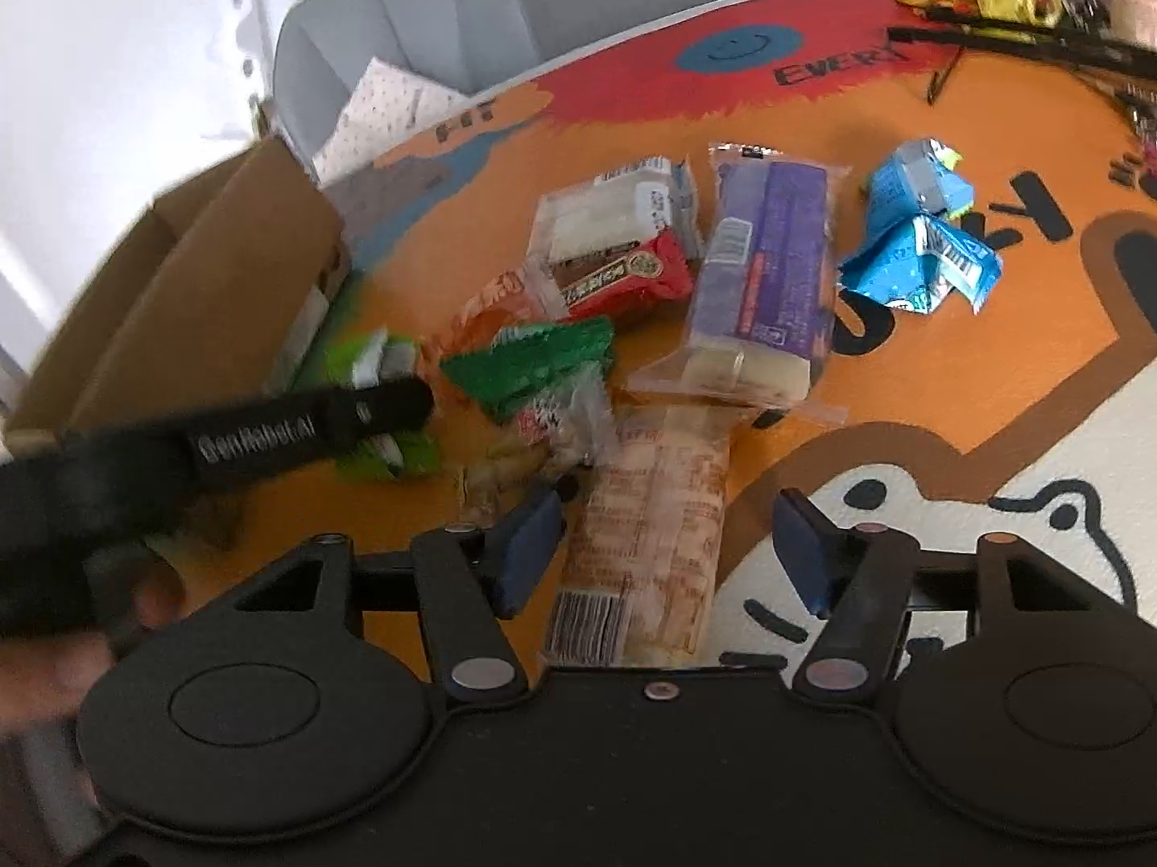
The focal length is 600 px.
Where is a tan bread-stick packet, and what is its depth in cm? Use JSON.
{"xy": [633, 600], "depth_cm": 13.8}
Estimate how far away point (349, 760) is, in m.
0.039
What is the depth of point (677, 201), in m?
0.244
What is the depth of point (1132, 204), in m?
0.203
